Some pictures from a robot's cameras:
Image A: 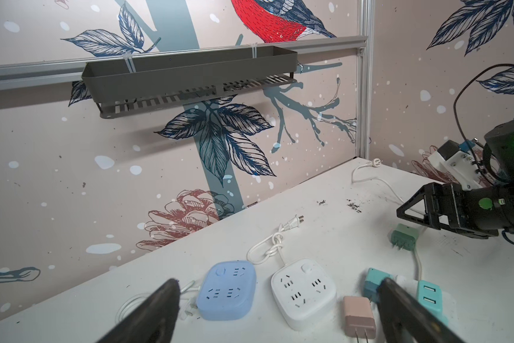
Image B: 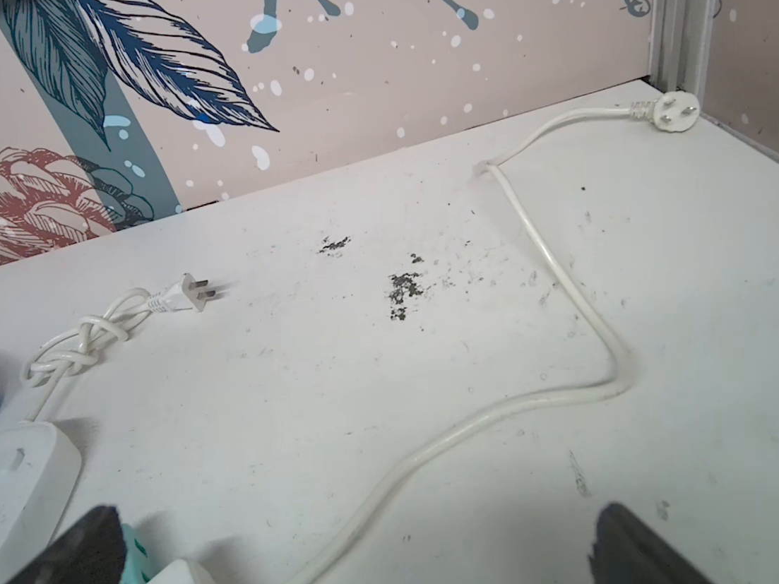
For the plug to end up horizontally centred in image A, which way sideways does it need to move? left
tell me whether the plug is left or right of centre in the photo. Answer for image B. left
